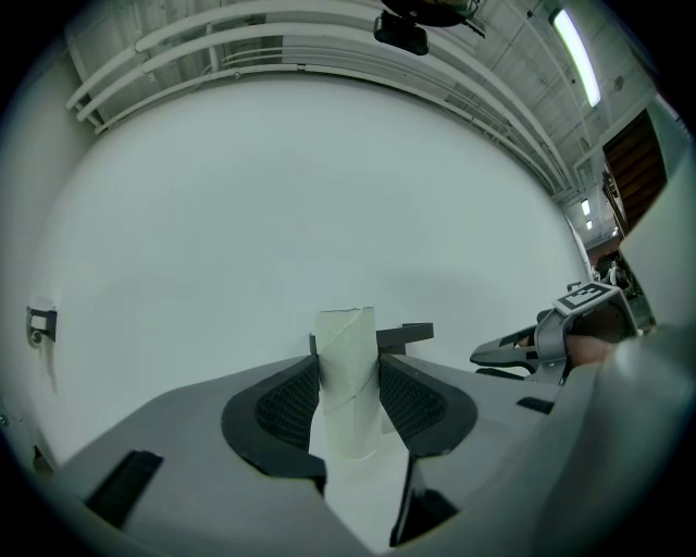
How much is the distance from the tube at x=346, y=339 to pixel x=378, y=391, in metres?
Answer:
That's roughly 0.051 m.
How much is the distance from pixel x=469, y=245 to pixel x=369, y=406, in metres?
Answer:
That's roughly 0.440 m.
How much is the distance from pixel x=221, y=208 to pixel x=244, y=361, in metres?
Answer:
That's roughly 0.306 m.
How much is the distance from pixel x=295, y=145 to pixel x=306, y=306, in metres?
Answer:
That's roughly 0.424 m.
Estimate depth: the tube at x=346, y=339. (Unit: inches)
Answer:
Its depth is about 4.0 in.
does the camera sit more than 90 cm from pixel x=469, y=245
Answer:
Nope
